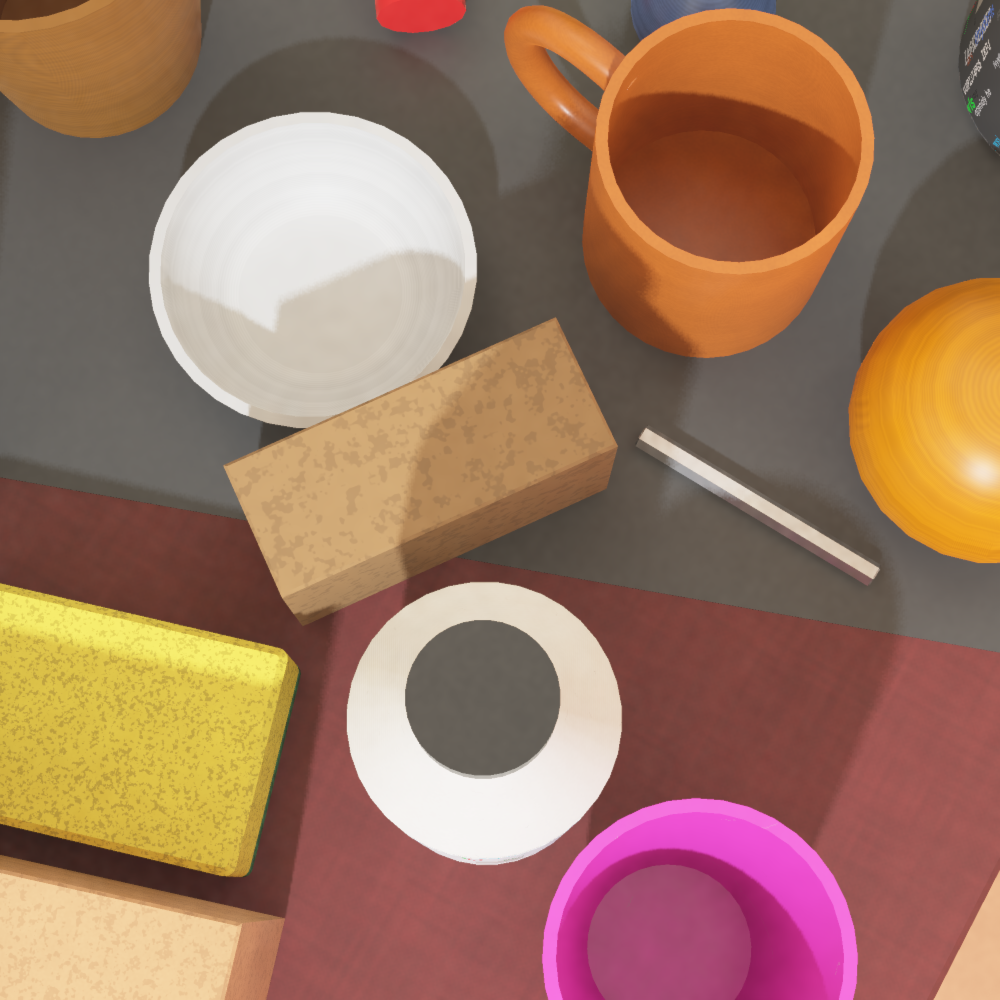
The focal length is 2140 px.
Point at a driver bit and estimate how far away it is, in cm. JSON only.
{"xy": [758, 505], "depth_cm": 57.8}
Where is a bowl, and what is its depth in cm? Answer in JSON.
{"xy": [311, 267], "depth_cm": 59.2}
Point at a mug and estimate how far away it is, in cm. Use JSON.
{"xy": [706, 168], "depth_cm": 59.7}
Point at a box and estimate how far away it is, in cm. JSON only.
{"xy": [425, 472], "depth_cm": 52.7}
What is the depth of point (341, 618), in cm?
57.9
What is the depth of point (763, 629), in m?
0.578
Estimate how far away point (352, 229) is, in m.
0.594
